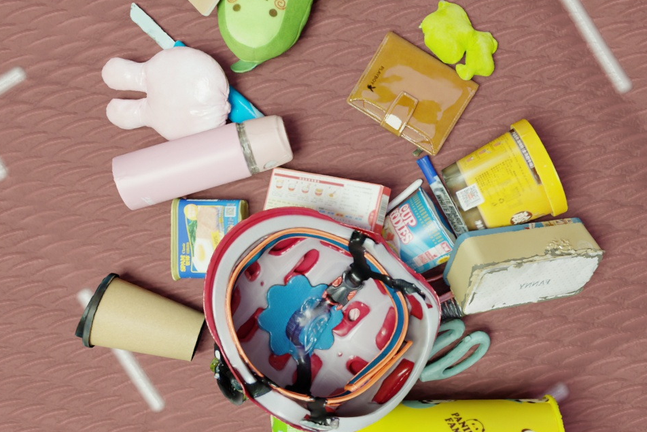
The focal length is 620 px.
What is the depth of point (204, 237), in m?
0.737
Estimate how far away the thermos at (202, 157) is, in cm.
73.7
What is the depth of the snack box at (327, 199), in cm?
73.9
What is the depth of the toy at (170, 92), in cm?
75.2
